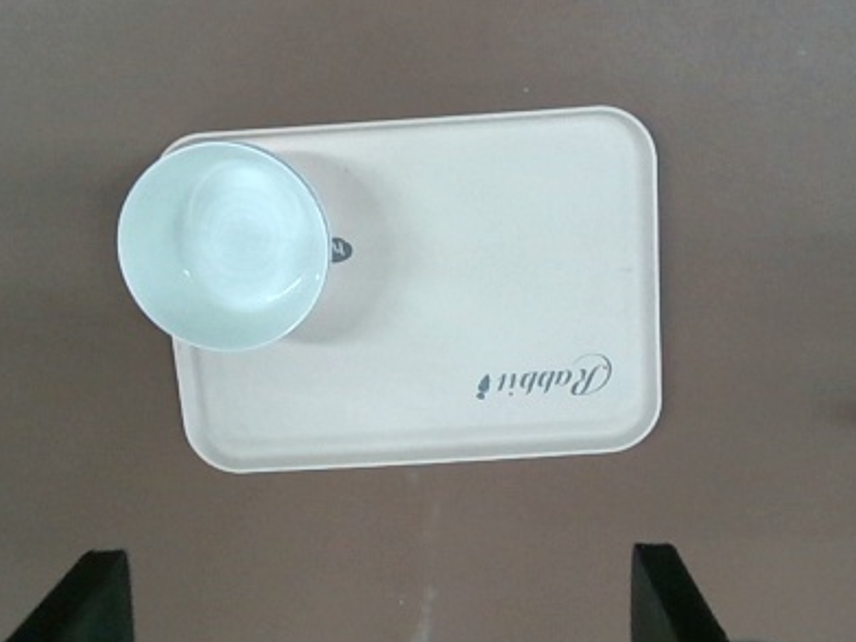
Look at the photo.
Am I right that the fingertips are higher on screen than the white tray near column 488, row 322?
no
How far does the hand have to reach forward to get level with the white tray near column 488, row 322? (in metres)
0.375
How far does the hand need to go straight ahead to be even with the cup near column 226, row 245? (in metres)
0.360
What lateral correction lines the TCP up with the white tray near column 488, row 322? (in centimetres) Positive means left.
-4.1
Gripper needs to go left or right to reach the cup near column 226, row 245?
left
